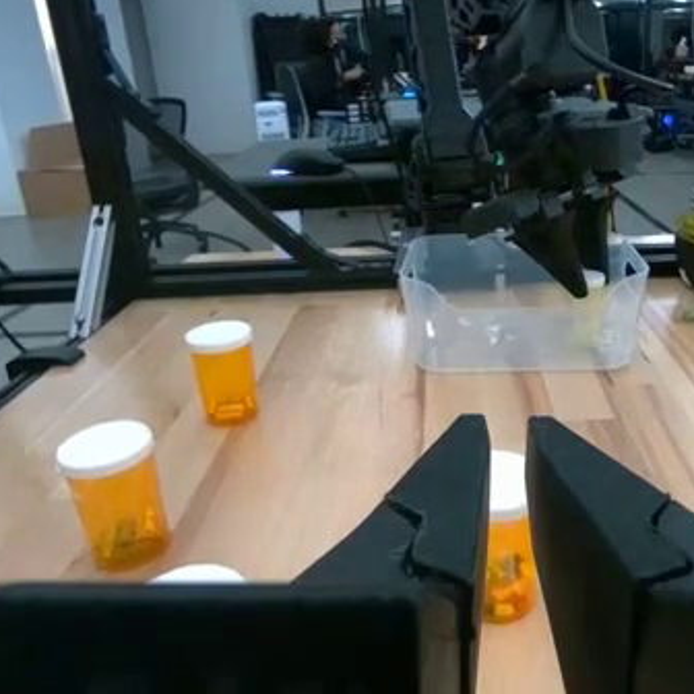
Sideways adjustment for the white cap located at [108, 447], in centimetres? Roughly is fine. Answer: 18 centimetres left
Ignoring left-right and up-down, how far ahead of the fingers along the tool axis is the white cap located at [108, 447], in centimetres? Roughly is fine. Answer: 20 centimetres
